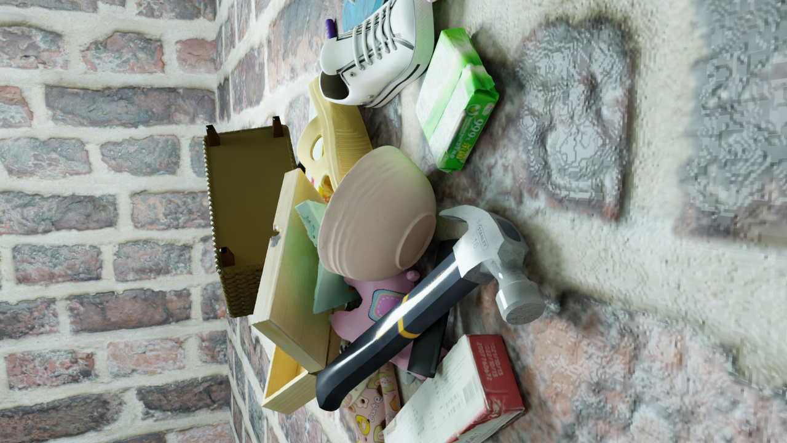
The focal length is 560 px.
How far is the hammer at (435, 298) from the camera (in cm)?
55.3
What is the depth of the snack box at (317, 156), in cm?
94.4
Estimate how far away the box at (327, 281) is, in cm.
73.3
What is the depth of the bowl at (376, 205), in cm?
60.0
